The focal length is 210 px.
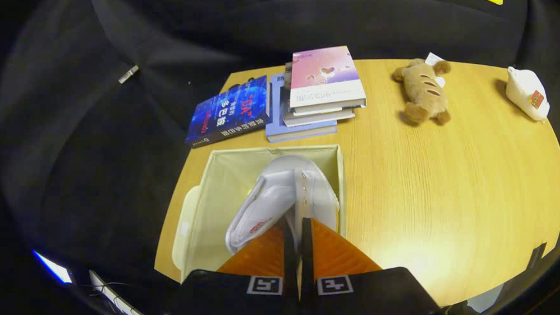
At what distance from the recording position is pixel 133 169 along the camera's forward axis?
0.73 metres

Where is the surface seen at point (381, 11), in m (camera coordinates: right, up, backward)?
(0.292, 0.496, -0.420)

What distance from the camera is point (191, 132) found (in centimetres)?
54.4

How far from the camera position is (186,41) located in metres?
0.64

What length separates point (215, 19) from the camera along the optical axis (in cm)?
53.8

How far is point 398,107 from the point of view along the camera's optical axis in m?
0.45

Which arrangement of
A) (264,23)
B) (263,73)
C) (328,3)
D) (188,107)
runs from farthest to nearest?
(188,107)
(263,73)
(264,23)
(328,3)

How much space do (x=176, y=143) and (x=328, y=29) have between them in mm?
846

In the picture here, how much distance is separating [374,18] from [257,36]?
0.39 meters

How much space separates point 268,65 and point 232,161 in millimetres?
556

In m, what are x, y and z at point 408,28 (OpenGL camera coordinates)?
(0.400, 0.463, -0.446)

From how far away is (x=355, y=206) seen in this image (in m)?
0.36

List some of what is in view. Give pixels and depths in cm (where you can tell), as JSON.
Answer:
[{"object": "open pale fabric storage box", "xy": [218, 181], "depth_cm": 31.6}, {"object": "smooth white leather shoe", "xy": [276, 200]}, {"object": "glossy wooden worktop", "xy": [449, 181], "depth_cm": 31.6}]

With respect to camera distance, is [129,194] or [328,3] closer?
[328,3]

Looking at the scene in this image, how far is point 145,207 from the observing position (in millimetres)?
763

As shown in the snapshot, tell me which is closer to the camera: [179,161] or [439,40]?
[439,40]

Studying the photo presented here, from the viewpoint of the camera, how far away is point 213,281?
2.71 inches

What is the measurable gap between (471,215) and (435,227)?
86mm
